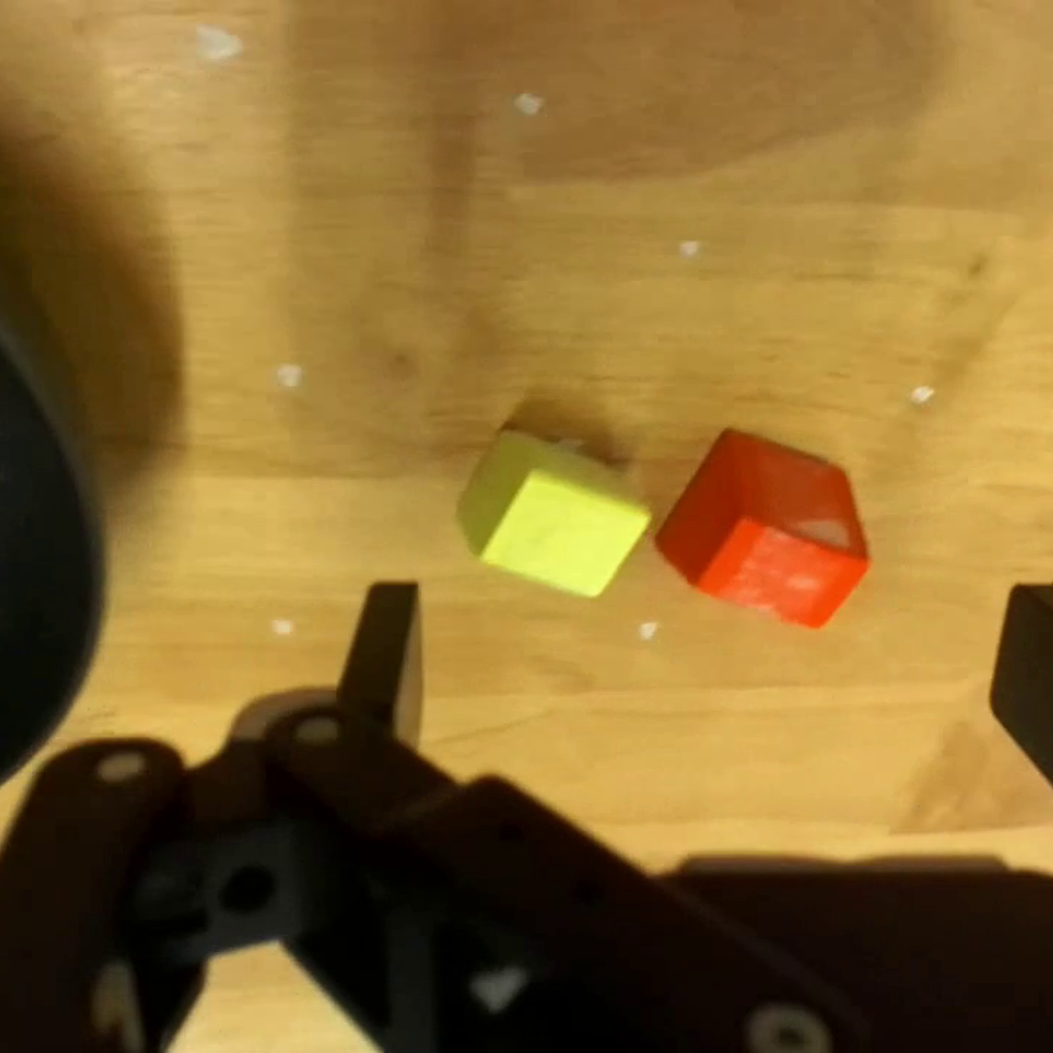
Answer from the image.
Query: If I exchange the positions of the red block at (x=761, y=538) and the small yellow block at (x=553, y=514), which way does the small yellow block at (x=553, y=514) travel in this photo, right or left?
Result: Right
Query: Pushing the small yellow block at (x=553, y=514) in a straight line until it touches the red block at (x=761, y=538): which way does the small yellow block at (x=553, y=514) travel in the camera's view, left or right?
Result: Right
